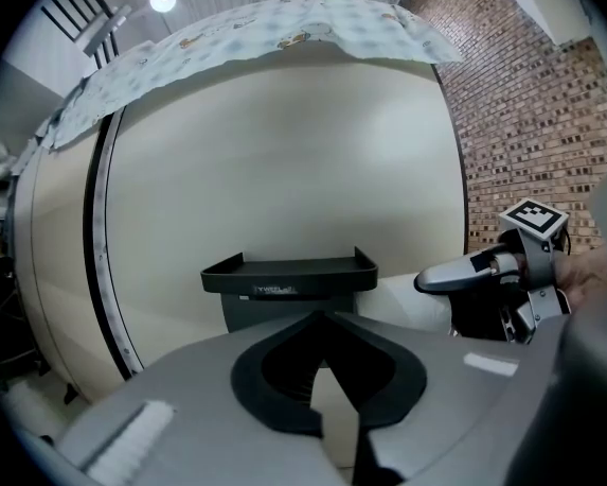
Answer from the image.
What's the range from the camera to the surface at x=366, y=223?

0.226 meters.

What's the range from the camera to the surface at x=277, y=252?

0.243 meters.

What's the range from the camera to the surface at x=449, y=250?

0.216 meters.

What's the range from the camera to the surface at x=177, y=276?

0.272 meters.

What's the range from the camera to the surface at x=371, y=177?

0.219 meters.

